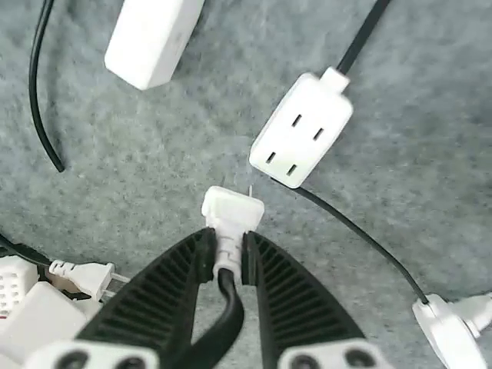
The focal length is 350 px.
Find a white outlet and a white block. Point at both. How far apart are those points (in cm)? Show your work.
White outlet: pixel (300, 131), depth ≈ 16.8 cm
White block: pixel (154, 35), depth ≈ 14.5 cm
Gap in the image plane ≈ 7.4 cm
Depth gap = 16.8 - 14.5 = 2.3 cm
Straight-line distance = √(gap in the image plane² + depth gap²) = √(7.4² + 2.3²) = 7.7 cm
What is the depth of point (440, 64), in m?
0.17
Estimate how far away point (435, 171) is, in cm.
19.5
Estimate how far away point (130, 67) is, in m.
0.15
